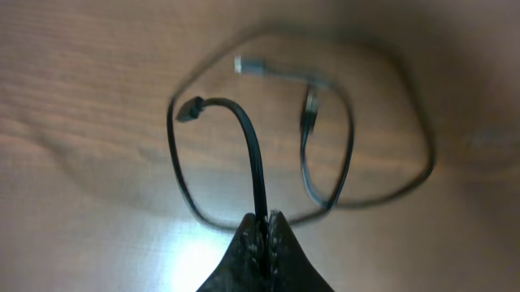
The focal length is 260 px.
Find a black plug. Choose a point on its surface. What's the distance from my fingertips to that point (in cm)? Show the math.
Where the fingertips would meet: at (257, 241), depth ≈ 9.5 cm
Black plug: at (192, 108), depth ≈ 24.9 cm
Ahead = object depth - fingertip depth = 24.9 - 9.5 = 15.4 cm
Right of the fingertips ≈ -6.2 cm
Down from the fingertips ≈ -6.9 cm
Straight-line distance = √(ahead² + right² + down²) = √(15.4² + (-6.2)² + (-6.9)²) = 18.0 cm
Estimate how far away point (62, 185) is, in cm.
25.0
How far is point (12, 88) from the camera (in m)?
0.249
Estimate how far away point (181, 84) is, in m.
0.249
